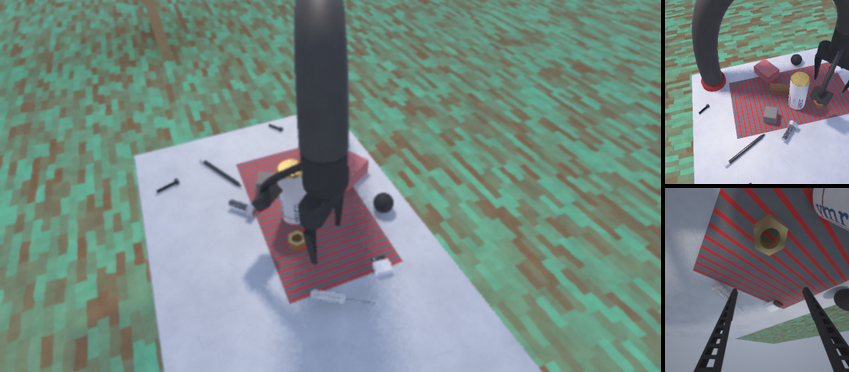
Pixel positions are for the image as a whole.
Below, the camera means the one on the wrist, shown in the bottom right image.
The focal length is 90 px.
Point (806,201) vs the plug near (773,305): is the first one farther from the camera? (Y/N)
N

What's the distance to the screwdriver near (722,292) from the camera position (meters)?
about 0.161 m

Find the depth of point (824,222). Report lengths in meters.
about 0.090 m

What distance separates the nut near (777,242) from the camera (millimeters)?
about 96 mm

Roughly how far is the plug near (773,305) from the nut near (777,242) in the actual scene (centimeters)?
about 14.8 cm

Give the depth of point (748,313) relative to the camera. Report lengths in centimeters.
about 26.4 cm

